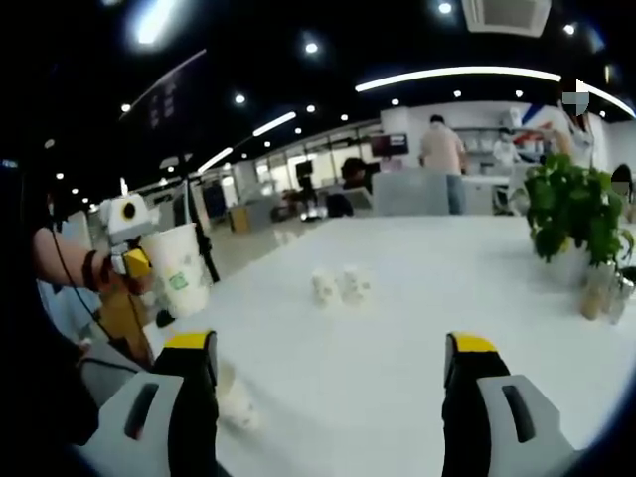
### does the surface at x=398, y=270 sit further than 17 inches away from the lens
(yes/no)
yes

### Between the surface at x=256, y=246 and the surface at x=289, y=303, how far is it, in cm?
383.5 centimetres

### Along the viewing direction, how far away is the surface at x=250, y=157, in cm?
561.2 centimetres

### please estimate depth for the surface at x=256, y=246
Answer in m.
4.102 metres

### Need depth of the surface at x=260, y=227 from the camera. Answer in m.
5.450 metres

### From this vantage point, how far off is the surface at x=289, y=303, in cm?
51.3 centimetres

